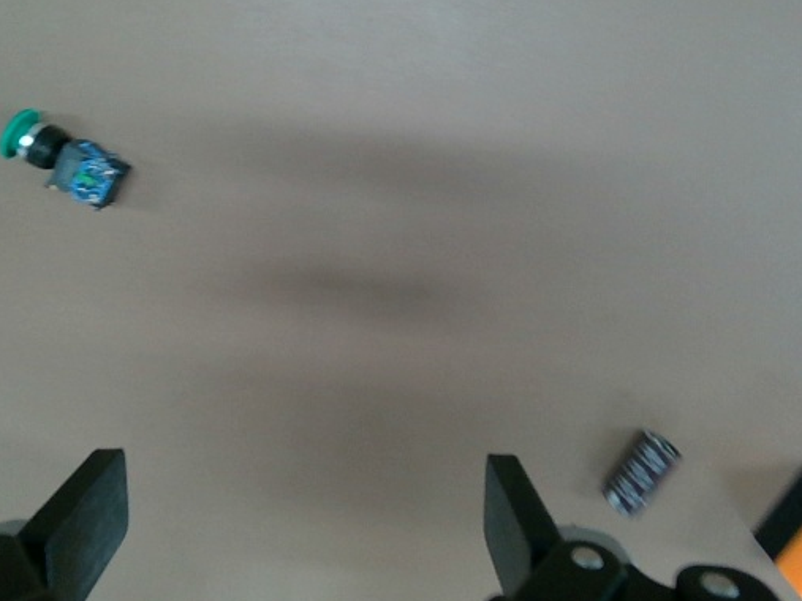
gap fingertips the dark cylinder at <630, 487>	39.2 centimetres.
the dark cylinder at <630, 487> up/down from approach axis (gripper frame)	15.8 centimetres down.
